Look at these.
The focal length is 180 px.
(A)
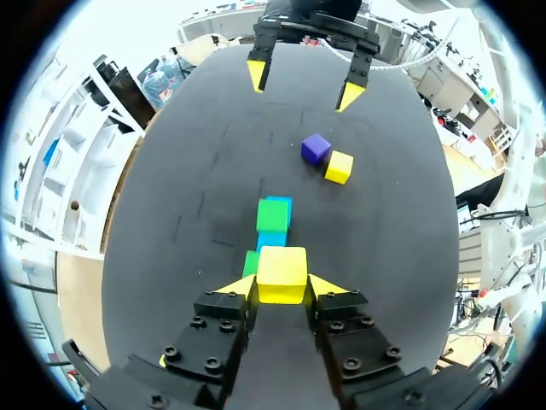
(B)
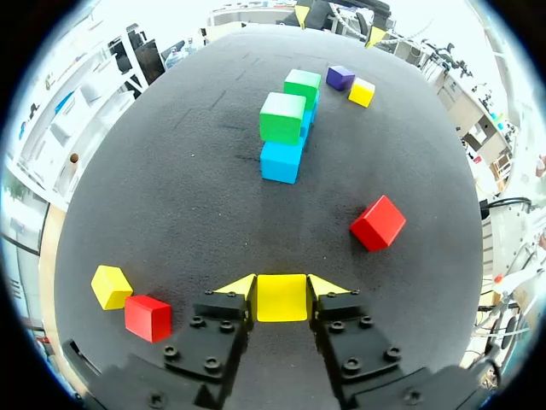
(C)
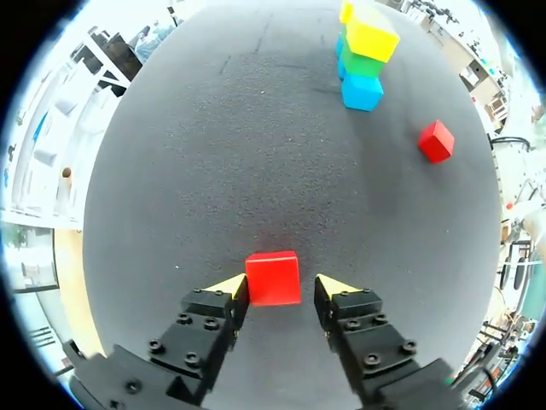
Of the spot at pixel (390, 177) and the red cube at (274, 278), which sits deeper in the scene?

The spot at pixel (390, 177) is further away.

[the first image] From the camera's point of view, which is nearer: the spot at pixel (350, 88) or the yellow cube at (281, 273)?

The yellow cube at (281, 273), by the look of it.

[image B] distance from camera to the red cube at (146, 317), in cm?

It's roughly 8.6 cm from the lens.

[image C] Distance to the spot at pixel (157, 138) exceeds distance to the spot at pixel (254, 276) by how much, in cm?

4.4 cm farther.

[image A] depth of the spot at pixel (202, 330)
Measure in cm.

The depth is 5.6 cm.

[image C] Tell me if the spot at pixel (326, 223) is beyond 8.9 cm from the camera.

yep

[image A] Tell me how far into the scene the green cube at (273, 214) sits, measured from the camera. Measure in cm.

Approximately 17.7 cm.

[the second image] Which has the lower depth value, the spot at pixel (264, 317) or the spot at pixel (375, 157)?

the spot at pixel (264, 317)

